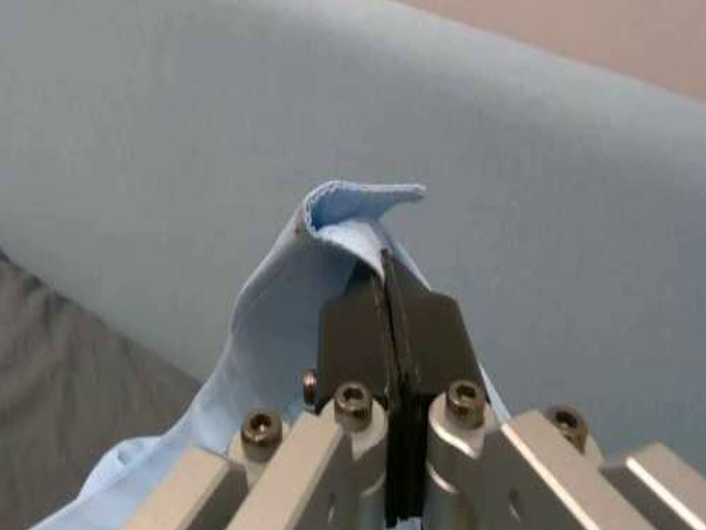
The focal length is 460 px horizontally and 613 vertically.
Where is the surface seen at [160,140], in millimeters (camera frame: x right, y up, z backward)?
(-222, 107, -524)

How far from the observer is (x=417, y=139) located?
433 mm

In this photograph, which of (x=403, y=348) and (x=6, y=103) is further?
(x=6, y=103)

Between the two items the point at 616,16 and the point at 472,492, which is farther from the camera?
the point at 616,16

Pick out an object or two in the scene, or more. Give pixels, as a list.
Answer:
- blue shirt [276, 301]

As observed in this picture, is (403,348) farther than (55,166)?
No

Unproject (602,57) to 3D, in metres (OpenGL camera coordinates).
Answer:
(0.261, 0.163, -0.498)

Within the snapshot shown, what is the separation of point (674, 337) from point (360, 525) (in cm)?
41.2

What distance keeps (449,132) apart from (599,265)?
0.157 meters

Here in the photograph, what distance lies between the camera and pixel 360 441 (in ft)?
0.291

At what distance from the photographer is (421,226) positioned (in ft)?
1.480

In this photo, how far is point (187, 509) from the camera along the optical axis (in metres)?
0.067

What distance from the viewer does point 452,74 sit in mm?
418

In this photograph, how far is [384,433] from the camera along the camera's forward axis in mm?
90

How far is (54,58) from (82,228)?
0.519 ft

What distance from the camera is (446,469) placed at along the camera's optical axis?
90mm

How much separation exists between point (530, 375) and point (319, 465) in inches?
16.41

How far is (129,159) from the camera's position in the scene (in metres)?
0.543
